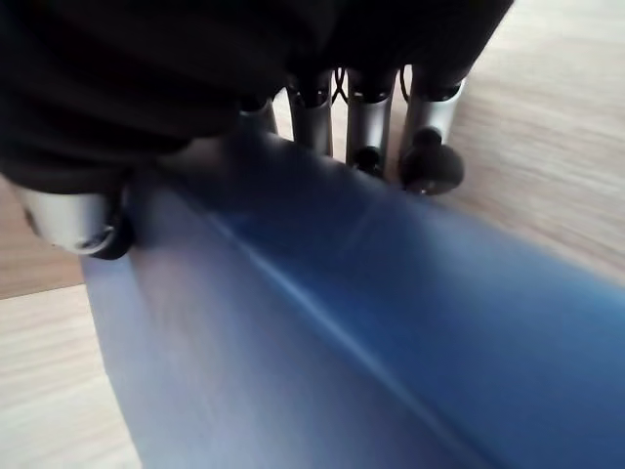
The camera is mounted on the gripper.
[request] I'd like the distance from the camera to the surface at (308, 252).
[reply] Roughly 0.066 m.
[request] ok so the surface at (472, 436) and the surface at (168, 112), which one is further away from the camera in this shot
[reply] The surface at (168, 112).
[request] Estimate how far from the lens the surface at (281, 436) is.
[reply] Roughly 0.074 m.
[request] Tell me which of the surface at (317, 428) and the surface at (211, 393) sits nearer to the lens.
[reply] The surface at (317, 428).
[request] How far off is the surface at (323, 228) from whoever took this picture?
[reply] Roughly 0.072 m.
